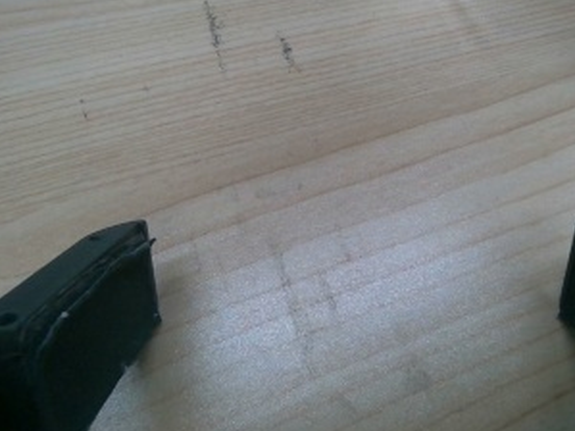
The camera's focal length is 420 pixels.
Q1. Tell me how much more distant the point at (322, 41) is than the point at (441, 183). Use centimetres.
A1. 2.4

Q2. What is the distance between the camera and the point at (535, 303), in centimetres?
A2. 9.4

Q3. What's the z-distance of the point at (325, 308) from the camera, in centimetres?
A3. 9.7

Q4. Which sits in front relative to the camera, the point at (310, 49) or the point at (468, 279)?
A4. point at (468, 279)

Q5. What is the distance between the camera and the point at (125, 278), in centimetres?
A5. 7.6

